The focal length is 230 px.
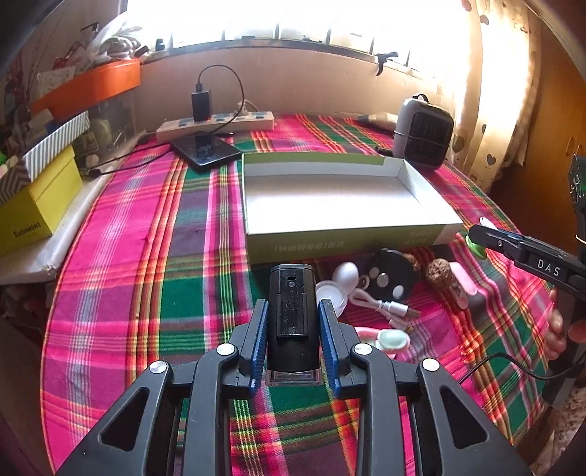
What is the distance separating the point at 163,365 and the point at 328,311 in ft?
0.254

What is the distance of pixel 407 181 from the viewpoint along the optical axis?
300mm

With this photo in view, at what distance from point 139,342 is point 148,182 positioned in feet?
0.763

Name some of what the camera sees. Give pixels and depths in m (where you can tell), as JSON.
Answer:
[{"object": "walnut", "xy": [439, 273], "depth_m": 0.173}, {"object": "power strip", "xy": [219, 124], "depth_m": 0.388}, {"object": "shallow white-lined box", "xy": [344, 234], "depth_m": 0.183}, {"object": "dark phone", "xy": [206, 150], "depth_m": 0.319}, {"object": "white cable", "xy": [381, 305]}, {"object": "white egg-shaped case", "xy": [346, 275], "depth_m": 0.165}]

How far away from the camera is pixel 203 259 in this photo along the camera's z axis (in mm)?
190

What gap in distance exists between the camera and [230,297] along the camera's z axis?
168 mm

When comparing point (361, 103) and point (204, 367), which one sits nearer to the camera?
point (204, 367)

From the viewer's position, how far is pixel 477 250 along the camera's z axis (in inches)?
6.66

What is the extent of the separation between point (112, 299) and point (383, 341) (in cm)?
22.0

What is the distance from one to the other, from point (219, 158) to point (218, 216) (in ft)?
0.413

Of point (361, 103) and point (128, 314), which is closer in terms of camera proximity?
point (128, 314)

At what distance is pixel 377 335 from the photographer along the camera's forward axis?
13.3 cm

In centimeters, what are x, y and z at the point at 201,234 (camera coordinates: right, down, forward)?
(-8.9, -1.4, 20.9)

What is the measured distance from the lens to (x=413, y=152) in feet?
1.126

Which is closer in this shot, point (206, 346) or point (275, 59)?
point (206, 346)

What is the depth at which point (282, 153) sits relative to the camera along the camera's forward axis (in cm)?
26.5

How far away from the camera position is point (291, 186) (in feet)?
0.897

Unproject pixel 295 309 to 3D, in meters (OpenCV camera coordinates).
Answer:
(0.001, 0.030, 0.110)
